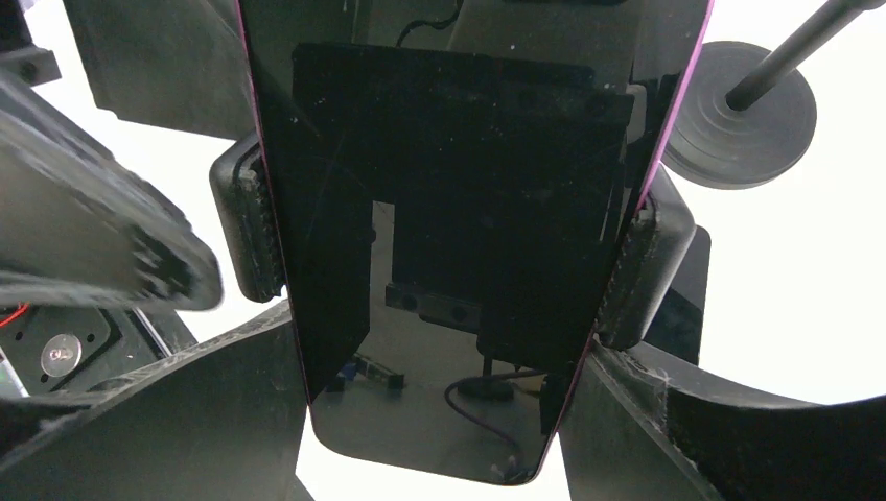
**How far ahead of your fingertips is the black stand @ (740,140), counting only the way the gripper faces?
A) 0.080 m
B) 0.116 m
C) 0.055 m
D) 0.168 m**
D

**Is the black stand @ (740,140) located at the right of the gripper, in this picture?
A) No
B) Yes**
B

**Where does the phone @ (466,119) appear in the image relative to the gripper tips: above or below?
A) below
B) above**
B

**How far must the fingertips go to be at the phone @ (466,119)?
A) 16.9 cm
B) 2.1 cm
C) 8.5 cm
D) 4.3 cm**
C

